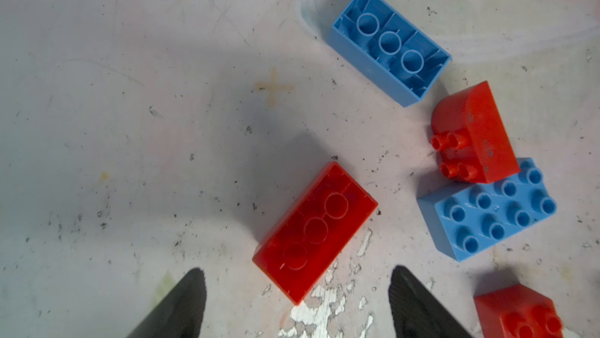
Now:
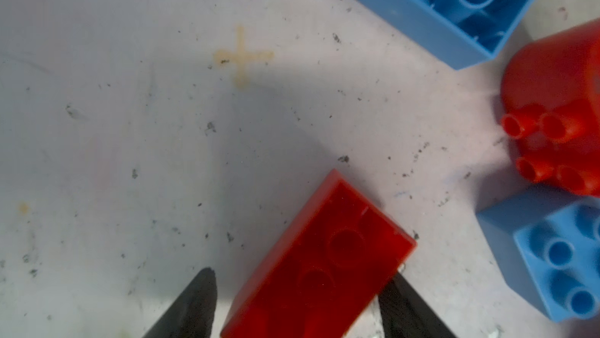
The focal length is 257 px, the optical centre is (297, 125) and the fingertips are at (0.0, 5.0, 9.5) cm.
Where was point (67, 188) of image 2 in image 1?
[140, 164]
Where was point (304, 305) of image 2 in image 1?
[308, 241]
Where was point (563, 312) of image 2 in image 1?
[462, 252]
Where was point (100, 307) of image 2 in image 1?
[152, 254]
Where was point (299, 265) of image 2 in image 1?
[306, 216]
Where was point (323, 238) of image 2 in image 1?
[322, 198]
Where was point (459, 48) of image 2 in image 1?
[404, 94]
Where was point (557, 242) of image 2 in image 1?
[456, 207]
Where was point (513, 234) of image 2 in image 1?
[434, 204]
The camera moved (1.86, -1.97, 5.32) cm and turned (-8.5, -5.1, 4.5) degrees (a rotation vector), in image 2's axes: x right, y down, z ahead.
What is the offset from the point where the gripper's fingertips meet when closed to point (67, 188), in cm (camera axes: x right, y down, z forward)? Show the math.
Match in image 1: (140, 164)
Lens distortion: small
Without the rotation = (140, 164) rotated by (8.5, 5.1, -4.5) degrees = (174, 135)
Disparity in x = 174 - 67 = 107 px
Pixels from centre = 174 - 297 = -123 px
Depth = (focal length · move right - pixels from centre · move ahead) / disparity = (257 · 1.86 - (-123) · 5.32) / 107 = (478.02 - (-654.36)) / 107 = 1132.38 / 107 = 10.6 cm
Right of the camera ≈ -9.5 cm
Down from the camera ≈ 2.4 cm
Offset = (right, down, depth) - fingertips = (-9.5, 2.4, 10.6) - (0.0, 5.0, 9.5) = (-9.5, -2.6, 1.1) cm
Between the fingers? no
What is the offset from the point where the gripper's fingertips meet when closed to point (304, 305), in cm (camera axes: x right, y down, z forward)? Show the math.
Match in image 1: (308, 241)
Lens distortion: small
Without the rotation = (308, 241) rotated by (8.5, 5.1, -4.5) degrees = (337, 196)
Disparity in y = 196 - 305 = -109 px
Pixels from centre = 196 - 125 = 71 px
Depth = (focal length · move down - pixels from centre · move ahead) / disparity = (257 · (-1.97) - 71 · 5.32) / (-109) = (-506.29 - 377.72) / (-109) = -884.01 / (-109) = 8.1 cm
Right of the camera ≈ 0.2 cm
Down from the camera ≈ 5.3 cm
Offset = (right, down, depth) - fingertips = (0.2, 5.3, 8.1) - (0.0, 5.0, 9.5) = (0.2, 0.3, -1.4) cm
Between the fingers? yes
